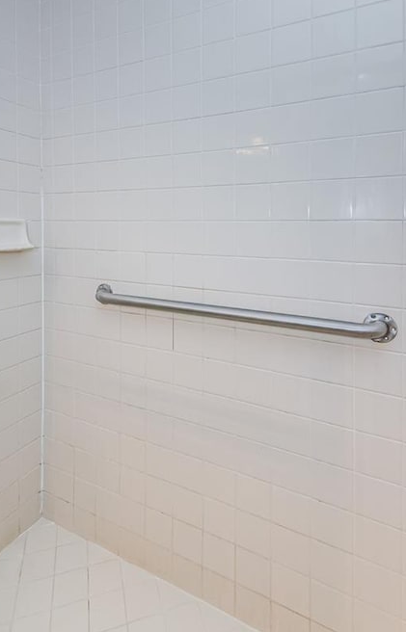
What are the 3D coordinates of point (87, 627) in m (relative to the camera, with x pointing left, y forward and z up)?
(0.32, 1.23, -0.86)

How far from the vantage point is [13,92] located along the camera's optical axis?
4.26 ft

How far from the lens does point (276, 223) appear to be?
1085mm

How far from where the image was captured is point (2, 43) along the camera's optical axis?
124cm

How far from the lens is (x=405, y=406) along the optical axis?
40.1 inches

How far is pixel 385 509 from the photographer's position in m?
1.07

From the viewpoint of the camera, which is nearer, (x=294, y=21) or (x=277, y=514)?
(x=294, y=21)

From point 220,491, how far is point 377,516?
0.42 meters

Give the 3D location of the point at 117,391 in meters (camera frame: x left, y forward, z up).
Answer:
(0.29, 1.41, -0.24)

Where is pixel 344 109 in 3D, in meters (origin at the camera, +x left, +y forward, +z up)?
(-0.33, 0.98, 0.49)

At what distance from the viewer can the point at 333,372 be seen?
42.5 inches

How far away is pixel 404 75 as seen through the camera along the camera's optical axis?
36.1 inches

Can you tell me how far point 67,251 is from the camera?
1.43 metres

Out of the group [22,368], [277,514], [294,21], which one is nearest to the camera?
[294,21]

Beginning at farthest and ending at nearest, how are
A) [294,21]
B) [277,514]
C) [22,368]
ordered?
[22,368] → [277,514] → [294,21]

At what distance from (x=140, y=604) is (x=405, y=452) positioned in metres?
0.89

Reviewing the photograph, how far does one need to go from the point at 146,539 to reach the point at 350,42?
153 cm

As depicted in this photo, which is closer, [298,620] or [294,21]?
[294,21]

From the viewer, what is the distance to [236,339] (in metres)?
1.19

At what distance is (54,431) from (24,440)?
0.10 meters

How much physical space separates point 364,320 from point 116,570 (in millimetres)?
1132

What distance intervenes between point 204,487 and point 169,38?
4.31ft

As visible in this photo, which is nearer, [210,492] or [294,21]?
[294,21]
